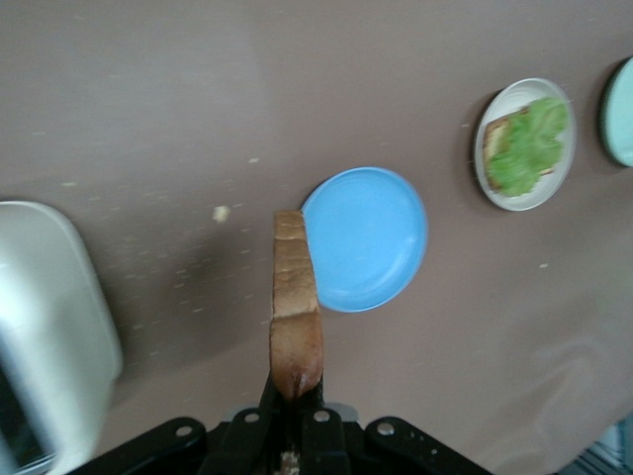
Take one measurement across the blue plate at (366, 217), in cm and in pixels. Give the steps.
Physical size ~ 19.7 cm
Edges: (355, 168), (381, 303)
Size in pixels = sqrt((381 - 355)**2 + (303 - 168)**2) = 137 px
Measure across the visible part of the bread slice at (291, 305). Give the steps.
Physical size ~ 1.8 cm
Edges: (273, 305), (317, 305)
Size in pixels = 317 - 273 = 44 px
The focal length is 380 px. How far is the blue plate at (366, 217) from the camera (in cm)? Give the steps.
Distance from the camera = focal length * physical size / size in pixels = 380 * 19.7 / 137 = 54.6 cm
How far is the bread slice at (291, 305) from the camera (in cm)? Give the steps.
Distance from the camera = focal length * physical size / size in pixels = 380 * 1.8 / 44 = 15.5 cm
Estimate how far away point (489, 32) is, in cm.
54.3
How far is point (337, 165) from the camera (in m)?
0.503
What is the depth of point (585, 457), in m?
0.878
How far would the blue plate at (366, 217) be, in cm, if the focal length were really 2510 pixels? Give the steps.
Distance from the camera = focal length * physical size / size in pixels = 2510 * 19.7 / 137 = 360.9 cm
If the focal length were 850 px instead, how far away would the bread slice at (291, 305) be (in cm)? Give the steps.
Distance from the camera = focal length * physical size / size in pixels = 850 * 1.8 / 44 = 34.8 cm
